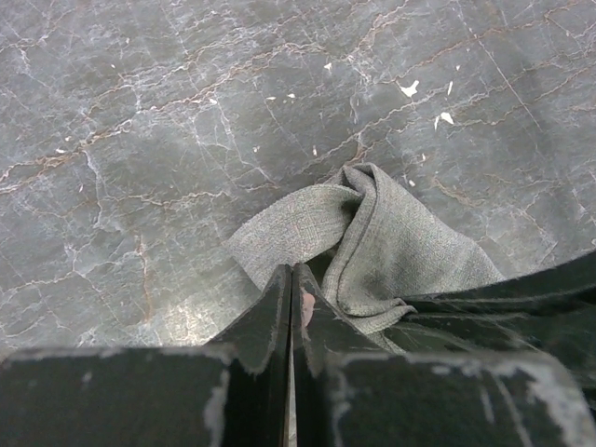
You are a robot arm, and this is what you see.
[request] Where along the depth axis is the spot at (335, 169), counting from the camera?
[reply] 210 mm.
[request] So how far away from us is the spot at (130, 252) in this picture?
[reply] 196 mm.
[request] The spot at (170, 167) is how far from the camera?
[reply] 203 mm.
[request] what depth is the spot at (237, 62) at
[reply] 212 mm.
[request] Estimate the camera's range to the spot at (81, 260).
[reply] 194 mm.
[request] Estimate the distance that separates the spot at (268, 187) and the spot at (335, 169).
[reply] 36 mm.
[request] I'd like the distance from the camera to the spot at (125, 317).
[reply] 192 mm.
